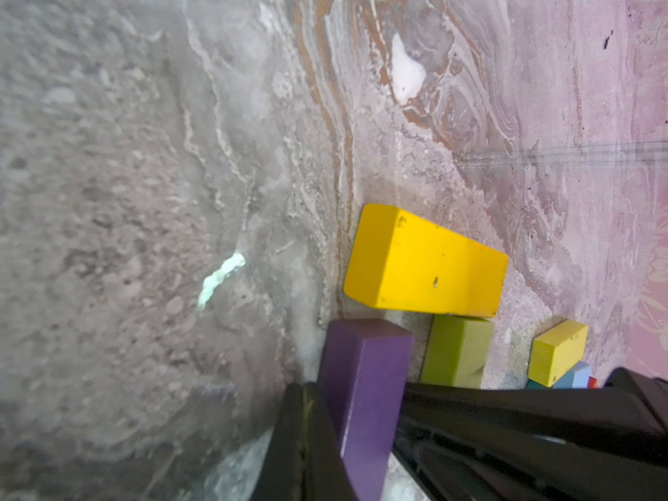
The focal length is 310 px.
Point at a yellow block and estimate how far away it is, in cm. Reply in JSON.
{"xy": [416, 268], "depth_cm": 10.2}
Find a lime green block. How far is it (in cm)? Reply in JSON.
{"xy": [459, 342], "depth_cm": 13.0}
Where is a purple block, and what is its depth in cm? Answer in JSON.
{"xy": [365, 365], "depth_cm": 9.2}
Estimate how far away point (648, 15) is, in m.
0.32
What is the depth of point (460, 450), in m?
0.10
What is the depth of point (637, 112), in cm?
34.3
